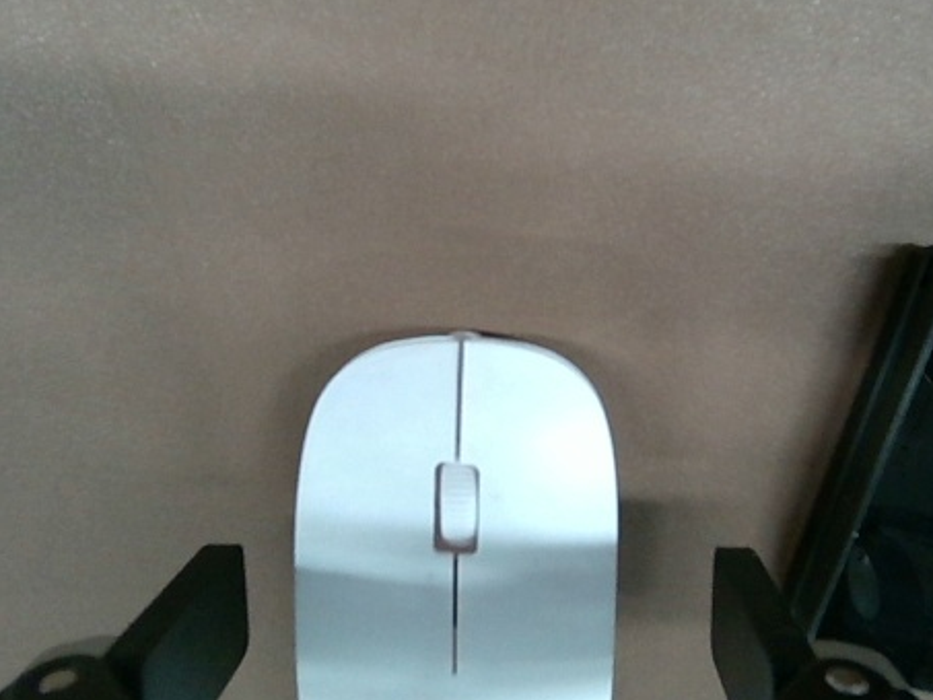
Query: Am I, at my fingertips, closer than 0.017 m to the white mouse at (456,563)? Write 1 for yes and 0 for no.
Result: 0
